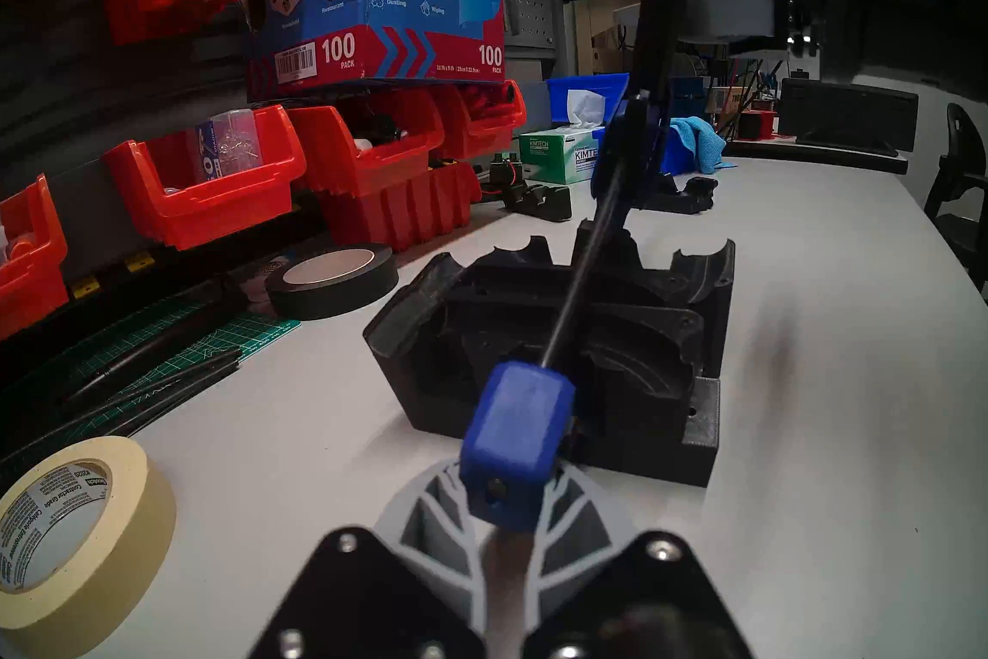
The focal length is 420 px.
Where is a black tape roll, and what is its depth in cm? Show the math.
Position in the image: (339, 280)
Endpoints: (272, 303), (394, 261)
Apparent size = sqrt((394 - 272)**2 + (303 - 261)**2) = 129 px
True size ~ 10.3 cm
Depth = focal length * true size / apparent size = 420 * 10.3 / 129 = 33.5 cm
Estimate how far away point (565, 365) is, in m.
0.14
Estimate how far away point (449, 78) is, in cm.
33.4
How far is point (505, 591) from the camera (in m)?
0.13
